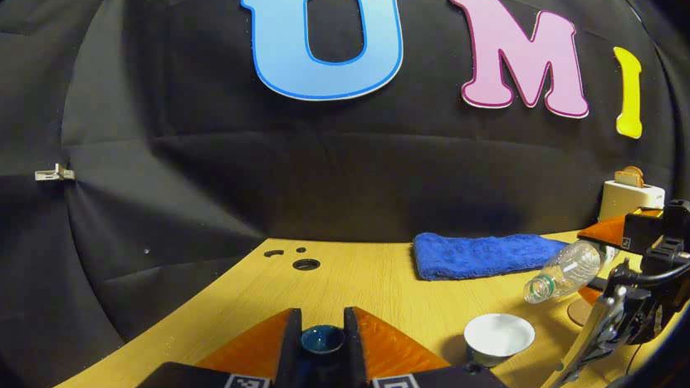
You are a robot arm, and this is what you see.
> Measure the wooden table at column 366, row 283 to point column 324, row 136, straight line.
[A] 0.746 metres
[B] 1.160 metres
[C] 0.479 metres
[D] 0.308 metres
D
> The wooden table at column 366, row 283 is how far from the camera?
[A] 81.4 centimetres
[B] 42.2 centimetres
B
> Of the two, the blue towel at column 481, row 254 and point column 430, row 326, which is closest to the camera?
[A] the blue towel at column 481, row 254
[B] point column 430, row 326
B
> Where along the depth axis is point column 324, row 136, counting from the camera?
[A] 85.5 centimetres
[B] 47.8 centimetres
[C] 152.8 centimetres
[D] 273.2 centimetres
B
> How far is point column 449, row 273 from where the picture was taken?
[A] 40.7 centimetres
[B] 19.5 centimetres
A
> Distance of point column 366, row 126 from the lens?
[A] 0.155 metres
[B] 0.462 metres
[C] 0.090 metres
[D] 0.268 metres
B
